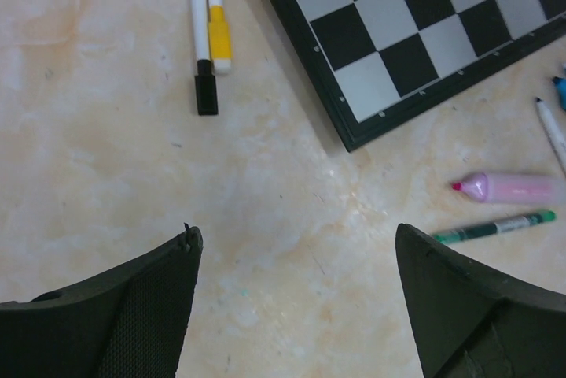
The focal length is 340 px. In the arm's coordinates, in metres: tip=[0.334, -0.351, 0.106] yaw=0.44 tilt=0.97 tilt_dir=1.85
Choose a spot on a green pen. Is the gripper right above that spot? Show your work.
Green pen: at (519, 222)
Going straight down, the gripper lands at: (272, 227)
Gap right in the image ≈ 0.195 m
Gap up in the image ≈ 0.003 m
Image right, in the arm's axes = (cos(yaw), sin(yaw)) = (cos(0.44), sin(0.44)) = (0.905, 0.426)
Image up, in the arm's axes = (-sin(yaw), cos(yaw)) = (-0.426, 0.905)
Move = gap right × image right + gap up × image up = 0.195 × (0.905, 0.426) + 0.003 × (-0.426, 0.905) = (0.175, 0.086) m
Target = tip + move = (0.334, -0.351) + (0.175, 0.086) = (0.509, -0.265) m
Distance to move = √(0.175² + 0.086²) = 0.195 m
Lined up (within 0.02 m)? 0.195 ≥ 0.02, so no
